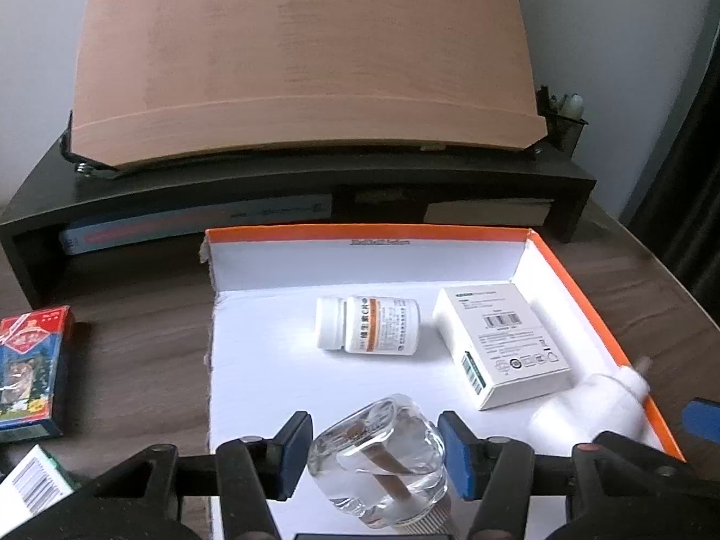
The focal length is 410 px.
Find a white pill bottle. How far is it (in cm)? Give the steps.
Location: (367, 323)
Opposite edges: (315, 323), (419, 328)
Size in the image = √((419 − 315)² + (328 − 323)²) = 104 px
Physical size ≈ 5.5 cm
Depth = focal length × physical size / size in the image = 410 × 5.5 / 104 = 21.7 cm
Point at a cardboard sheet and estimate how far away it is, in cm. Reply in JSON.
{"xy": [302, 59], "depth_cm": 23.8}
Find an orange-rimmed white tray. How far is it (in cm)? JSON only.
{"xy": [567, 278], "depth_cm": 24.1}
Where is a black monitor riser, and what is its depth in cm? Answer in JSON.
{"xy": [295, 184], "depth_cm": 23.9}
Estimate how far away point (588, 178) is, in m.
0.32
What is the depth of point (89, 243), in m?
0.26
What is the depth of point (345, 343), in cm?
21.8
